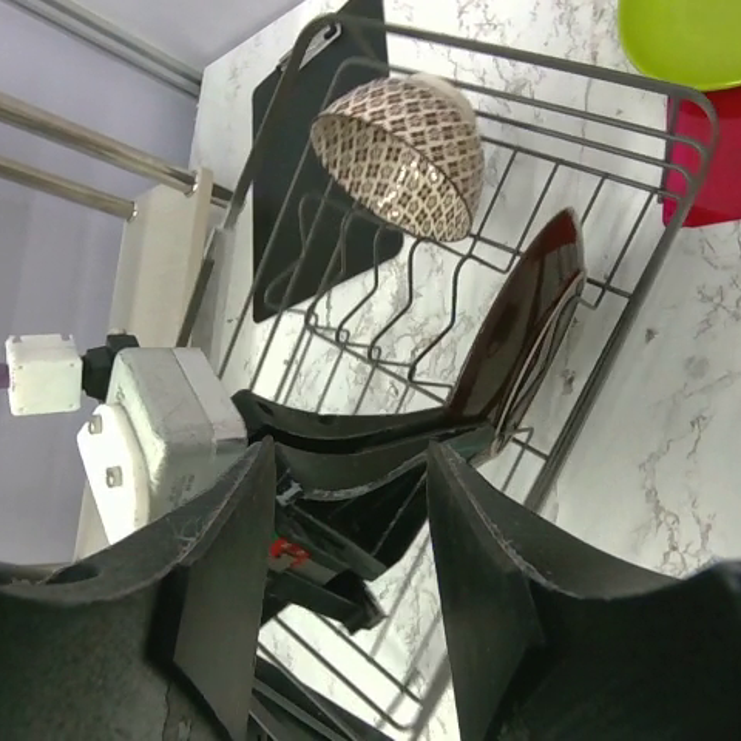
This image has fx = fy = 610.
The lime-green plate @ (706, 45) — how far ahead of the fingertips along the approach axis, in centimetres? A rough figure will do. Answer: About 29 centimetres, forward only.
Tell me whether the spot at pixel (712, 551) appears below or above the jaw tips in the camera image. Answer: The spot at pixel (712, 551) appears below the jaw tips in the camera image.
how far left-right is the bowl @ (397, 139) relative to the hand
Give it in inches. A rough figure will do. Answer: That's 1 inch right.
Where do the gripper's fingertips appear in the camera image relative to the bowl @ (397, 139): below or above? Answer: The gripper's fingertips appear below the bowl @ (397, 139) in the camera image.
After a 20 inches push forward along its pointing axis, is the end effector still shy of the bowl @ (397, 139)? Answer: no
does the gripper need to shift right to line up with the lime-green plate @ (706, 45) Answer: yes
